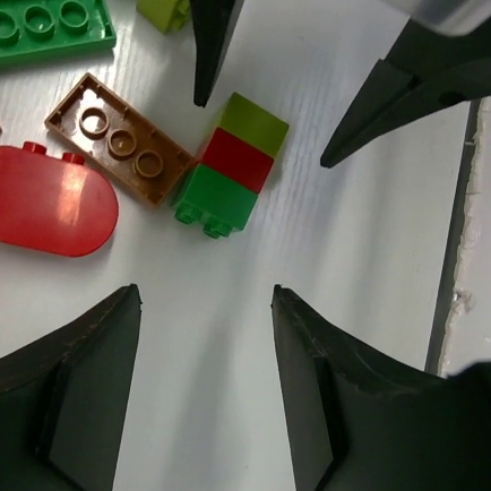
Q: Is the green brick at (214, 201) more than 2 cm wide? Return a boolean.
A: True
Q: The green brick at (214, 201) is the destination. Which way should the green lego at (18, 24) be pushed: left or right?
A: Right.
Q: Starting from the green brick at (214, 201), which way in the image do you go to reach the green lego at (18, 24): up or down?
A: Up.
